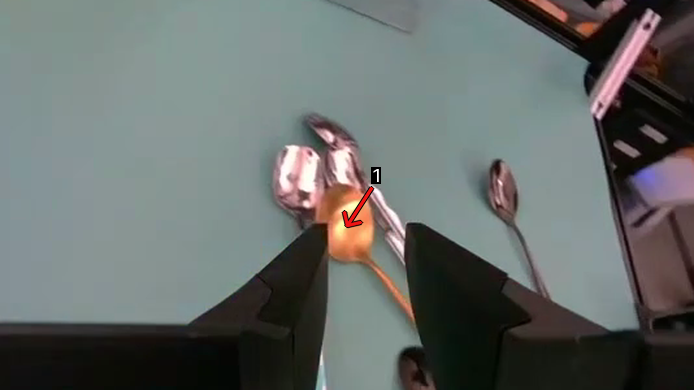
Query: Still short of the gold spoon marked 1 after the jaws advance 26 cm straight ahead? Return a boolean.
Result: False
